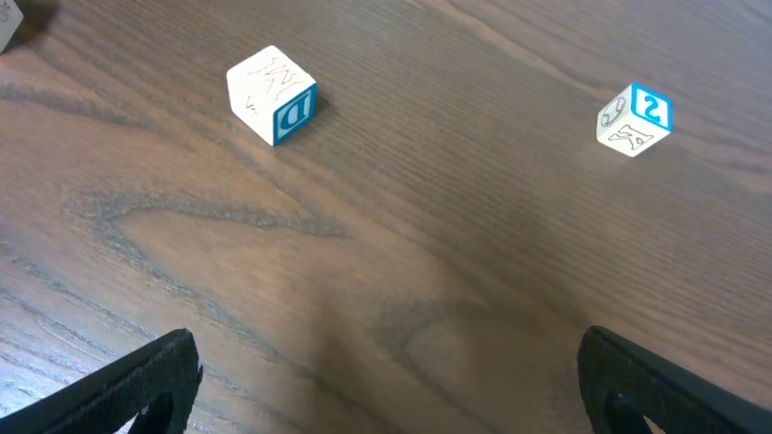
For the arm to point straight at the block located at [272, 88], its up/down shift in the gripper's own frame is 2 in up.
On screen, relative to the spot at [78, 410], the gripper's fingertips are higher.
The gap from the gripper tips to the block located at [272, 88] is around 5 in.
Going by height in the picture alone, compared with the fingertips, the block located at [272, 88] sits higher.
